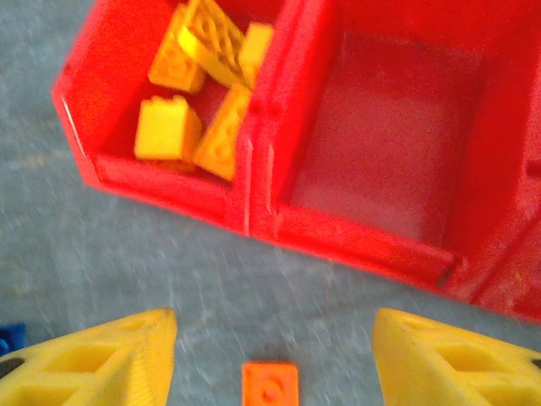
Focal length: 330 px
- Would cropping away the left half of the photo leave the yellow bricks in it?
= no
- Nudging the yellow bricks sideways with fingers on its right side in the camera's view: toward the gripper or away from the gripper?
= away from the gripper
